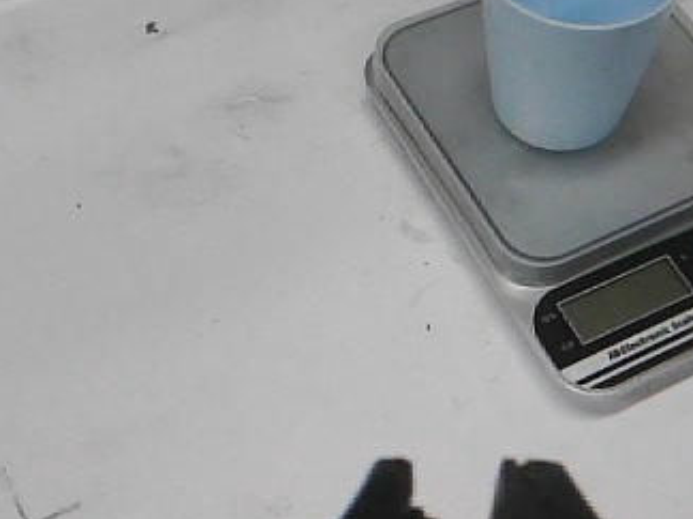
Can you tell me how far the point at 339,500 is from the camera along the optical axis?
394mm

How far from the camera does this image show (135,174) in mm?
487

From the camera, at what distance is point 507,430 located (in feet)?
1.33

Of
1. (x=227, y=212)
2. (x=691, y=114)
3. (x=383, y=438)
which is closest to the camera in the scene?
(x=383, y=438)

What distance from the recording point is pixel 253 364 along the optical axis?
42.9 centimetres

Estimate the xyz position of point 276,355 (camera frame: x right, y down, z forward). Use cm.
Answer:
(-2.8, 3.9, 43.0)

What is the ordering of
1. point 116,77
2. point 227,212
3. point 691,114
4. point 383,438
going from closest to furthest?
point 383,438 → point 691,114 → point 227,212 → point 116,77

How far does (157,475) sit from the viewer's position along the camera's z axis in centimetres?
40.5

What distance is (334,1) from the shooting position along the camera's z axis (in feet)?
1.78

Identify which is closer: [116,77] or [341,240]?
[341,240]

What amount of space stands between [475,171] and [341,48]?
0.423 ft

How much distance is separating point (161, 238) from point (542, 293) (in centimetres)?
16.7

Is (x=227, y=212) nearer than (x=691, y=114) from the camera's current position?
No

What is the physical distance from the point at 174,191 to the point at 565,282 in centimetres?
18.0

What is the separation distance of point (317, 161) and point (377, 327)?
0.303ft

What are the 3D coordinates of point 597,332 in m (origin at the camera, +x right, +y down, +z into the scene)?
(0.098, 0.028, 0.403)

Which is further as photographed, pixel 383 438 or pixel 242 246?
pixel 242 246

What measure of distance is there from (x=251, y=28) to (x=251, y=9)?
0.01m

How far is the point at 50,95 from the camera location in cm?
51.5

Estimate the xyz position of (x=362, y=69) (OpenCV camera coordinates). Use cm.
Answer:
(0.8, -9.2, 51.6)

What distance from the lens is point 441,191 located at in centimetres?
44.8

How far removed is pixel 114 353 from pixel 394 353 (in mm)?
112

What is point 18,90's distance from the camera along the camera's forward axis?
1.699 ft
